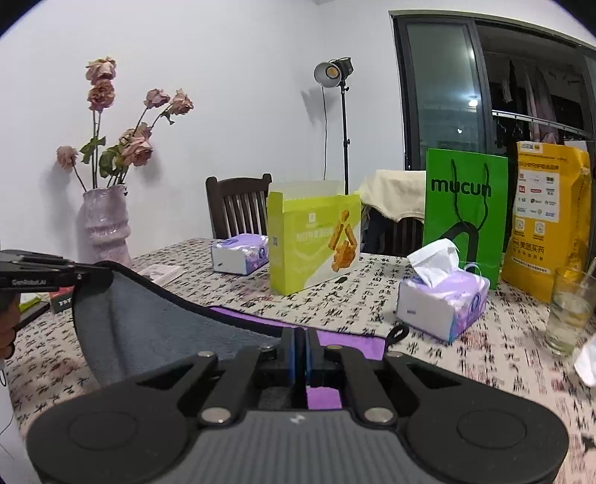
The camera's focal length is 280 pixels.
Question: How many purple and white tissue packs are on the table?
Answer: Two

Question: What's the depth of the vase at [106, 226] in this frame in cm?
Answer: 58.5 cm

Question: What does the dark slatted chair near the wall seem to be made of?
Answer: Wood

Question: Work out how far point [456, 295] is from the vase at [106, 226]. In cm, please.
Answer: 76.5 cm

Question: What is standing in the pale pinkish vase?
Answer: Pink flowers

